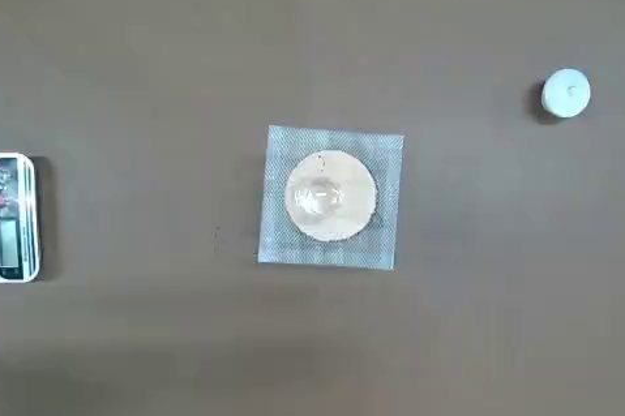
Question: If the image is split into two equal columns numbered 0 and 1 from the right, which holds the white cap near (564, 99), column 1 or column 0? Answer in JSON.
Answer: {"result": "column 0"}

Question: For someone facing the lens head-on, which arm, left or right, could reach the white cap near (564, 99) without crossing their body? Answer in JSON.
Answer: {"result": "left"}

